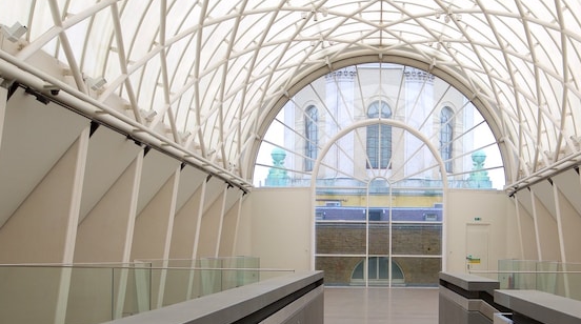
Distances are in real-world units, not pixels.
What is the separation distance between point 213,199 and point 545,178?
77.8 ft

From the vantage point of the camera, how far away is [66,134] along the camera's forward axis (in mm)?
28275

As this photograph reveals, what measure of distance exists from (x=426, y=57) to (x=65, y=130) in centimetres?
3972

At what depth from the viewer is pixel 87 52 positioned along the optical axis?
1269 inches

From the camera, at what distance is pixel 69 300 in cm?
1510

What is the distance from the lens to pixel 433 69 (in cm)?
6402

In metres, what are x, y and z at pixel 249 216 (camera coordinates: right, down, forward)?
(-3.36, 4.60, 65.45)

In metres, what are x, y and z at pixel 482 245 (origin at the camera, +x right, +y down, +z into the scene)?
(16.28, 7.14, 62.67)

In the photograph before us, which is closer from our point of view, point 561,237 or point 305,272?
point 305,272

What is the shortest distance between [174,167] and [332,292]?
19754mm

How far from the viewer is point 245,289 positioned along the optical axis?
1333 cm

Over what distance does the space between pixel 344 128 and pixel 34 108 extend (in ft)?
140

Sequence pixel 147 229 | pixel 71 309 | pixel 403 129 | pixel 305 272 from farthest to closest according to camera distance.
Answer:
pixel 403 129 > pixel 147 229 > pixel 305 272 > pixel 71 309

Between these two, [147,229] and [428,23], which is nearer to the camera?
[147,229]

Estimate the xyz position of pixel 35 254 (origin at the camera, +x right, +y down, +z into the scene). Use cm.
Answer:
(-886, 320, 2794)

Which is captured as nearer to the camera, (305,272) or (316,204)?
(305,272)

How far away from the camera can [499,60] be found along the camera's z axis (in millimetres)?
54409

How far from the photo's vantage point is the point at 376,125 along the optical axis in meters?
66.1

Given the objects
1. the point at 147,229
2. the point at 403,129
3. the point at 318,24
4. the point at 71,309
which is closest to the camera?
the point at 71,309

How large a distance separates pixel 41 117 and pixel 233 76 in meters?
29.6

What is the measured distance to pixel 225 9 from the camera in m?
44.9

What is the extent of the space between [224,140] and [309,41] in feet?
33.6

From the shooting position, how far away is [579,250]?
152ft
